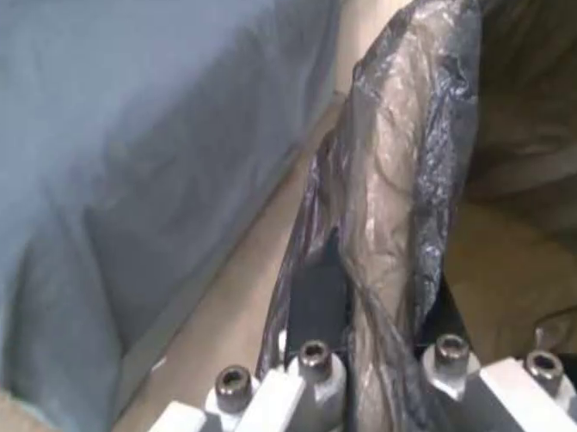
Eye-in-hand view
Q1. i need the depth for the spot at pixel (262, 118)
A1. 653 mm.

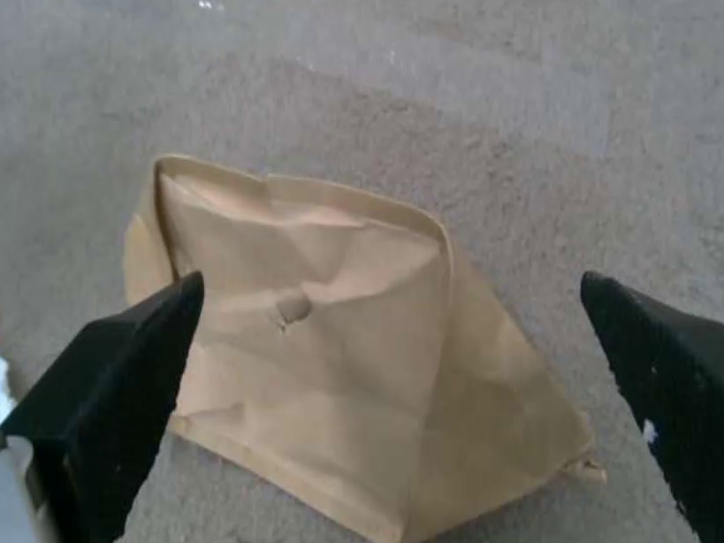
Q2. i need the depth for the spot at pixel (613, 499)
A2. 181 mm.

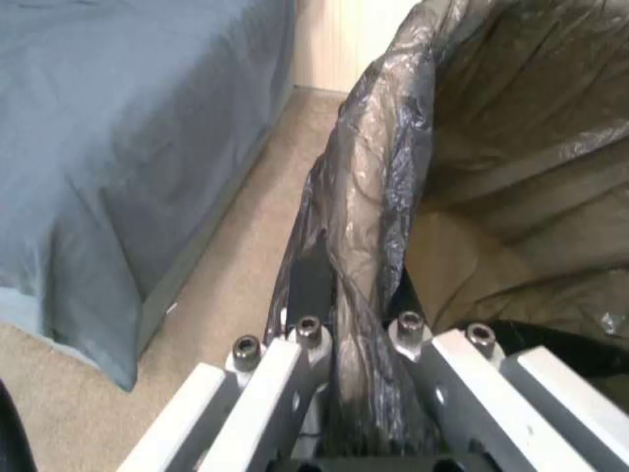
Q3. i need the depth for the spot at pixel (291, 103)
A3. 993 mm.

